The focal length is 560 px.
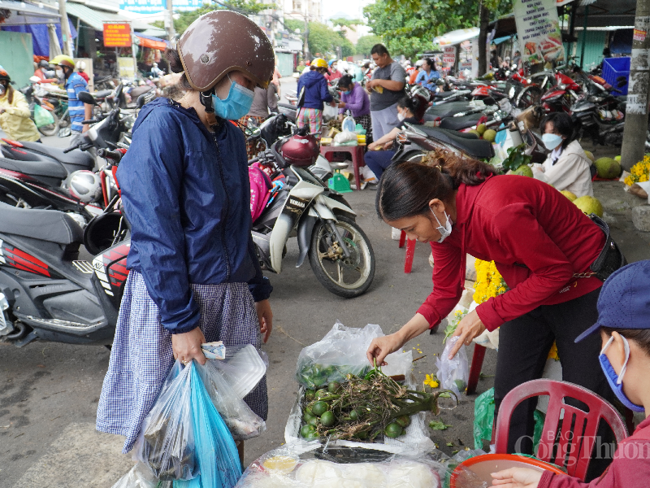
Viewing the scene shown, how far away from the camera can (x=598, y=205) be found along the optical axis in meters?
4.69

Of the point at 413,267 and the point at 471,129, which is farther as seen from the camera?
the point at 471,129

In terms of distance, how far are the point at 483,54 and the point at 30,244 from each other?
12969 millimetres

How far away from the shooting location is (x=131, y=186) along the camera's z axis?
1.75 meters

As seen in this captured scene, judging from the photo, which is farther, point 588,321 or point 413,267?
point 413,267

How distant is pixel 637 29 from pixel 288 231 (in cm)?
413

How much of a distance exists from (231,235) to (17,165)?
12.8ft

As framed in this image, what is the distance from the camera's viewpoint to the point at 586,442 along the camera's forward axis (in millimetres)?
1861

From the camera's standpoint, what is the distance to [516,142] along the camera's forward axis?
6237 millimetres

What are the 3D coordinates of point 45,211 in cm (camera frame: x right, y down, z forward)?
(-165, -19, 331)

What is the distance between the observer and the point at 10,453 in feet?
9.14

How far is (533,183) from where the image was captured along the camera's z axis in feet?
6.56

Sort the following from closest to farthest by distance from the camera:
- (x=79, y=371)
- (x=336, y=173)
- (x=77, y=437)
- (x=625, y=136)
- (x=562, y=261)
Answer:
(x=562, y=261), (x=77, y=437), (x=79, y=371), (x=625, y=136), (x=336, y=173)

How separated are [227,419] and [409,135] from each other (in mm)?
4512

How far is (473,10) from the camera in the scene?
50.3ft

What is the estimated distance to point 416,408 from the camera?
2.14 m

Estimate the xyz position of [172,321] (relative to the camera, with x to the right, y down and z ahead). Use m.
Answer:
(-0.49, 0.25, 1.79)

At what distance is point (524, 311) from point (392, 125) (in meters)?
6.31

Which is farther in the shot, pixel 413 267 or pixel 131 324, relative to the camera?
pixel 413 267

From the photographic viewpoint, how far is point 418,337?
3.87 m

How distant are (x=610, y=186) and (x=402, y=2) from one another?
413cm

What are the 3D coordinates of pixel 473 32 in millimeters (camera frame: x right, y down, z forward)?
(5151, -7327, 19584)

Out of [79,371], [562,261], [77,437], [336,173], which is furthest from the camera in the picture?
[336,173]
